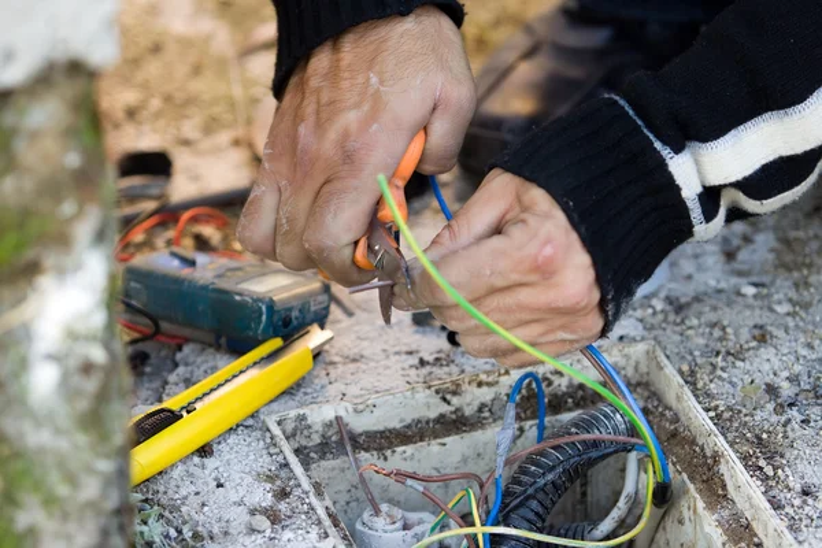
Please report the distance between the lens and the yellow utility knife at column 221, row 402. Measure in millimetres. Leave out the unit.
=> 728
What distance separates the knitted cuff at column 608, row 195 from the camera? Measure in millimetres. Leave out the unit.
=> 660
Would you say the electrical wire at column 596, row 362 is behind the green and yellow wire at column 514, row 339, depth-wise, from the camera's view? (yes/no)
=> Yes
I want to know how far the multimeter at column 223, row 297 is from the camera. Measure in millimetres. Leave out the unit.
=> 792
